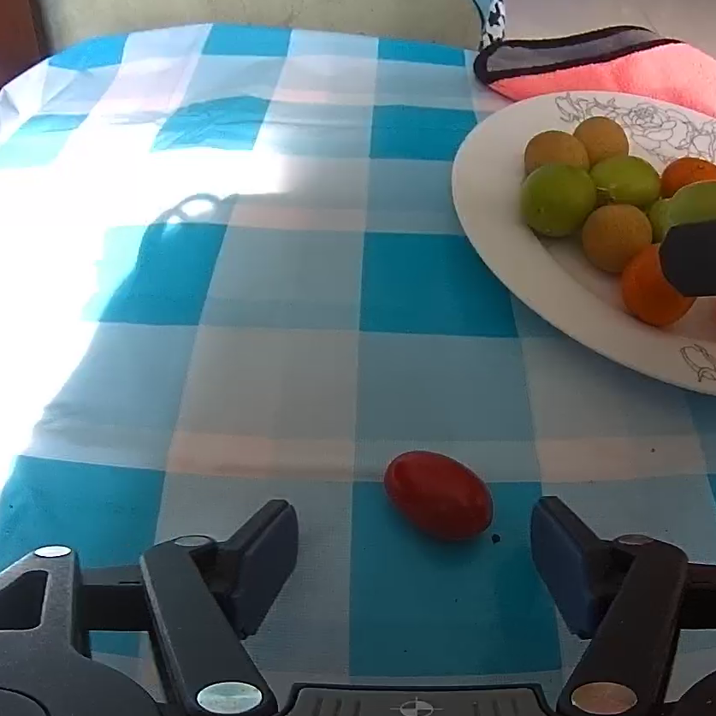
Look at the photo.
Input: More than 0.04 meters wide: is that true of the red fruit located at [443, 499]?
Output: Nope
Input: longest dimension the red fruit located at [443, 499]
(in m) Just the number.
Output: 0.032
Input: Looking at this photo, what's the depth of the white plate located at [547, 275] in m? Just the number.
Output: 0.231
